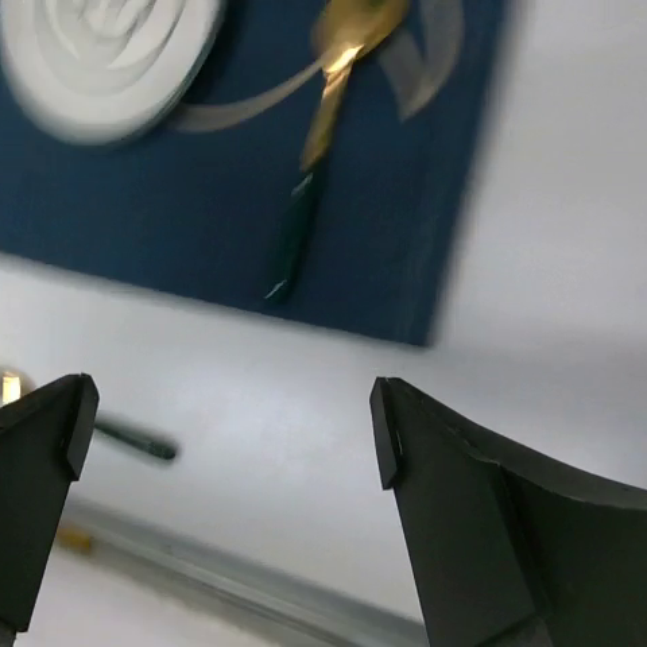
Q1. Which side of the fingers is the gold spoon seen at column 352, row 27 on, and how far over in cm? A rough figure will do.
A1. Roughly 6 centimeters to the right for the gold spoon seen at column 352, row 27.

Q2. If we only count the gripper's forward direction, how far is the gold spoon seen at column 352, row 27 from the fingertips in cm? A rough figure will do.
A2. 22 centimeters or so.

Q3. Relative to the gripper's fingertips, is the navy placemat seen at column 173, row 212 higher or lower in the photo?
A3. In the photo, the navy placemat seen at column 173, row 212 appears higher than the gripper's fingertips.

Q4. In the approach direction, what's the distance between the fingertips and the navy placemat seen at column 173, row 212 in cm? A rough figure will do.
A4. About 19 centimeters.

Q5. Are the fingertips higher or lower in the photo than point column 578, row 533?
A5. The fingertips are higher in the photo.

